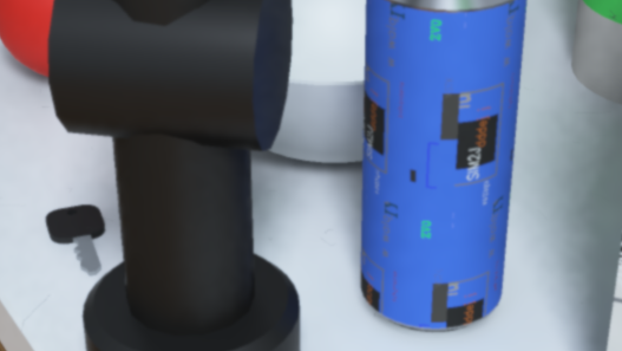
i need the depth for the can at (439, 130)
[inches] 17.8 in
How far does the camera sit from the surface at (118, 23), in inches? 15.2 in
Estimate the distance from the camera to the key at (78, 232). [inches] 21.7 in
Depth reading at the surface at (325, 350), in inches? 19.3 in
